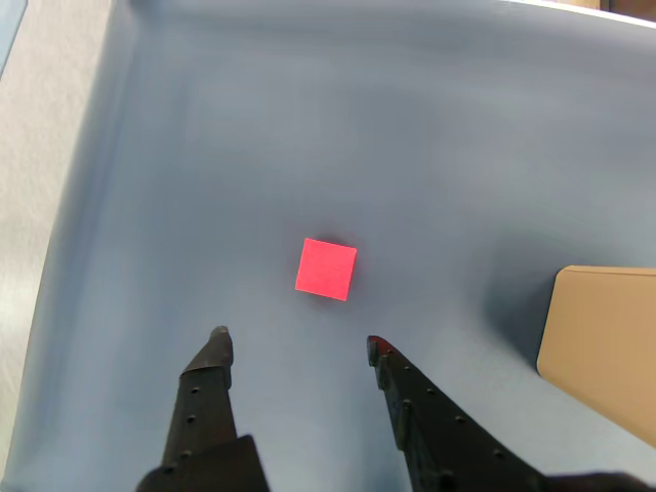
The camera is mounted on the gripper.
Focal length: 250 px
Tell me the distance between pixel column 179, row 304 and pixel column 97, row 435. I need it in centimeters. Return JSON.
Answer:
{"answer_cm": 11.3}
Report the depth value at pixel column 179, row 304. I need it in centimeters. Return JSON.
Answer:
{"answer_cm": 18.2}
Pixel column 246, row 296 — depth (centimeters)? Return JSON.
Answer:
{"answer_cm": 17.8}
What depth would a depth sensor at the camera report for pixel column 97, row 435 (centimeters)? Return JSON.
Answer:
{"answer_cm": 18.1}
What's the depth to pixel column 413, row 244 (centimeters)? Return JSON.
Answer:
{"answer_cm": 16.9}
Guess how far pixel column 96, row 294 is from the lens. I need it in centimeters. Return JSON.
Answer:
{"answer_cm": 18.7}
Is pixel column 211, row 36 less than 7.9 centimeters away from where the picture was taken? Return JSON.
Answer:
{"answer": false}
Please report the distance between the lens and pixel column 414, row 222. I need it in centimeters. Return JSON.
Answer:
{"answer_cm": 17.0}
